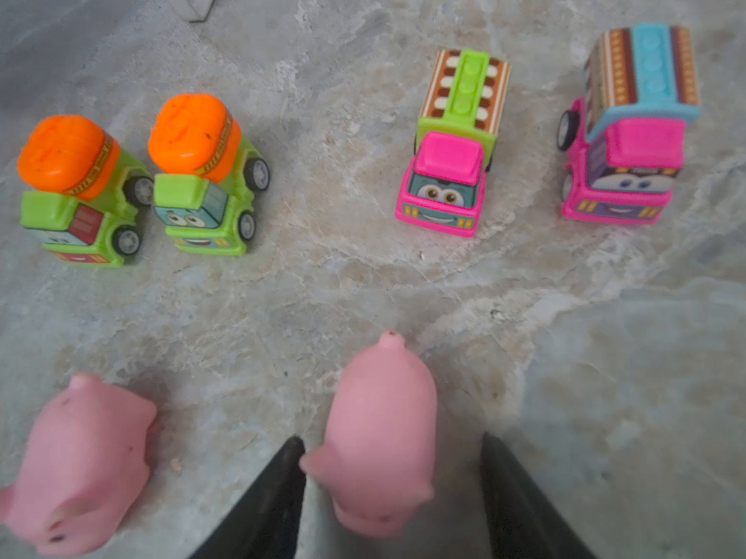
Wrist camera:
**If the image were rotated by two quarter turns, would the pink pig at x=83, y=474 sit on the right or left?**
right

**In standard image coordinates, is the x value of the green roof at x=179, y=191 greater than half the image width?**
no

